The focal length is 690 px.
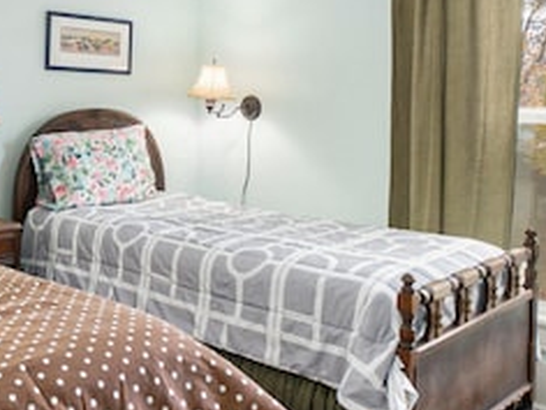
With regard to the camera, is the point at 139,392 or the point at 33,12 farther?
the point at 33,12

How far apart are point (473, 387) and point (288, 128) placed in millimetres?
1980

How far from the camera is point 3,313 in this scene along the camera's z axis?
5.14 feet

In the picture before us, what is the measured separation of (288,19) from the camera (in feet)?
13.5

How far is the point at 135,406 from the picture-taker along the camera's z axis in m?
1.46

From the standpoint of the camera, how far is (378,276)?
234cm

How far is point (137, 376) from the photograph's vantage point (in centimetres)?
148

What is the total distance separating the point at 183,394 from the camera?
157cm

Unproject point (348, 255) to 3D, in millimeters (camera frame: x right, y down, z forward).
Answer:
(235, 165, 2560)

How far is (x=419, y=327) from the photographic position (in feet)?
7.52

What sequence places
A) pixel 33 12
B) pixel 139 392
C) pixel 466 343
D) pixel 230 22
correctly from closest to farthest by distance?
pixel 139 392, pixel 466 343, pixel 33 12, pixel 230 22

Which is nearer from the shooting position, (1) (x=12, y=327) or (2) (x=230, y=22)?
(1) (x=12, y=327)

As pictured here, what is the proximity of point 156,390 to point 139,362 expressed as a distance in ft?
0.22

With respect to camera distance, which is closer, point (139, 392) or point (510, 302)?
point (139, 392)

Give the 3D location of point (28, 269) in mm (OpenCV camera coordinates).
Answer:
(-1246, 338, 3393)

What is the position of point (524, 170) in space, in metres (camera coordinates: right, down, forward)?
(1.12, -0.19, 3.57)

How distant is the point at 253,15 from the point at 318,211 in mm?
1279

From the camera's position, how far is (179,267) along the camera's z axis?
2728 mm

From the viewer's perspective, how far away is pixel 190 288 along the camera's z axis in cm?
269

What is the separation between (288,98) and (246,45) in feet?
1.58

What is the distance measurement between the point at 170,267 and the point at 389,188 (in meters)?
1.42

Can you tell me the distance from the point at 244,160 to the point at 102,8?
1312 millimetres

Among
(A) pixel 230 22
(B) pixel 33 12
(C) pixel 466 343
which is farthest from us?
(A) pixel 230 22
